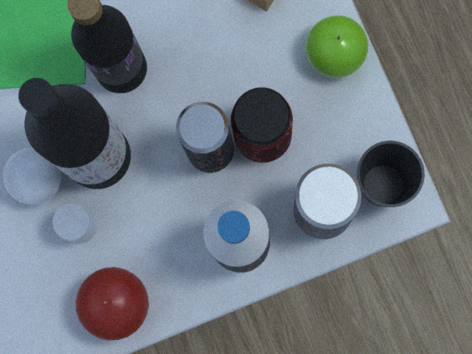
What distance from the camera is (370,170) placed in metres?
1.153

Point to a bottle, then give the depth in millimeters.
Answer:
(237, 236), 962 millimeters

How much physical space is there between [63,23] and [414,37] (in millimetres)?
1014

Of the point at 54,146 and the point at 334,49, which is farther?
the point at 334,49

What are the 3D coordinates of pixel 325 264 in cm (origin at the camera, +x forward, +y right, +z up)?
(114.3, 9.9, -9.6)

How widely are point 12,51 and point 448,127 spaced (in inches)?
41.68

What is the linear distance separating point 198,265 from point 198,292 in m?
0.030

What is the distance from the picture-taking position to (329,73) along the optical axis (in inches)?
44.69

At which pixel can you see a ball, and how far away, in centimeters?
(31,177), 110.9 centimeters

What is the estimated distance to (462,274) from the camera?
6.451 ft

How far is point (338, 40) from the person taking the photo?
1116 millimetres

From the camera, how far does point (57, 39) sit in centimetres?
119.1

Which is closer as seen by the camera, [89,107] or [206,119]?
[89,107]

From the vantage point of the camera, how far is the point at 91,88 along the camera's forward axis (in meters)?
1.184

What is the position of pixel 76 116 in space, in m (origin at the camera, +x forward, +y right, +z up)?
(0.947, -0.146, 0.055)

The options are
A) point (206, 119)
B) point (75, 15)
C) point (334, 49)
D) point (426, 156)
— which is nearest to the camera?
point (75, 15)

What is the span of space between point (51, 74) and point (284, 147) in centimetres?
28.3

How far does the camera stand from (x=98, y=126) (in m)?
0.979

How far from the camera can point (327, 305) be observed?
77.48 inches
